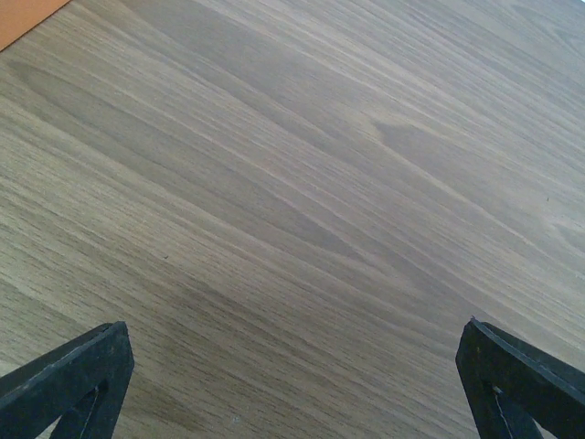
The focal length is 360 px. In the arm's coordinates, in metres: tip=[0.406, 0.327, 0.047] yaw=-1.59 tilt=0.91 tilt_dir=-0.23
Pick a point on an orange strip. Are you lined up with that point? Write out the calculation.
Orange strip: at (21, 16)
Spot straight below the gripper: (272, 352)
Gap right in the picture ≈ -0.110 m
Gap up in the picture ≈ 0.131 m
Picture right, in the arm's axes = (cos(yaw), sin(yaw)) = (cos(-1.59), sin(-1.59)) = (-0.019, -1.000)
Picture up, in the arm's axes = (-sin(yaw), cos(yaw)) = (1.000, -0.019)
Move = gap right * picture right + gap up * picture up = -0.110 * (-0.019, -1.000) + 0.131 * (1.000, -0.019) = (0.133, 0.108) m
New position = tip + move = (0.406, 0.327) + (0.133, 0.108) = (0.539, 0.435) m
Distance to move = sqrt(0.133^2 + 0.108^2) = 0.171 m
Lined up (within 0.02 m)? 0.171 >= 0.02, so no
